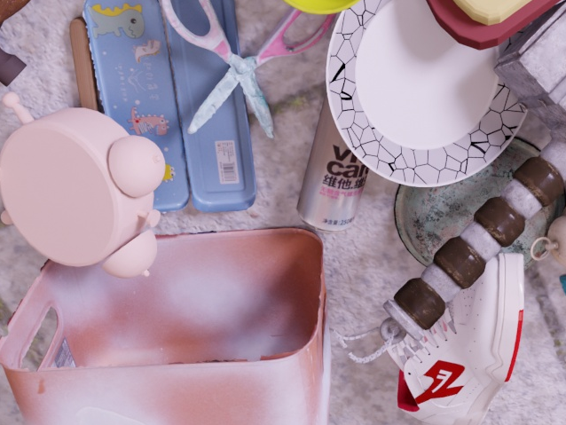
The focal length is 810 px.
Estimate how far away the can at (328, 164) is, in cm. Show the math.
Edges: (328, 104), (300, 216)
Actual size ~ 10.0 cm
Apparent size = sqrt((328 - 300)**2 + (216 - 104)**2) = 115 px
Depth = focal length * actual size / apparent size = 810 * 10.0 / 115 = 70.4 cm
